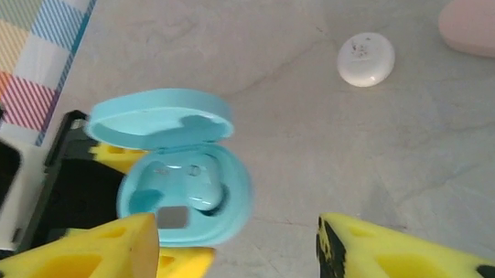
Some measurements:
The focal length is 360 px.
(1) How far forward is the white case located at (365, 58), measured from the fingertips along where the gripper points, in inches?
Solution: 8.8 in.
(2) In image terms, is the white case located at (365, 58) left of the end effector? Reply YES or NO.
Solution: NO.
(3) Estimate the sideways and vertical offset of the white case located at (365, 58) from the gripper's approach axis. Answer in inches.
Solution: Right 4.4 in, then down 1.4 in.
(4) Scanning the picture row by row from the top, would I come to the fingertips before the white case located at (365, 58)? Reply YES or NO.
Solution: NO.
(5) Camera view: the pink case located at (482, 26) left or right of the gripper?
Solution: Right.
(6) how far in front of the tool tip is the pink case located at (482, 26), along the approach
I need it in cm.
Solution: 18.5 cm.
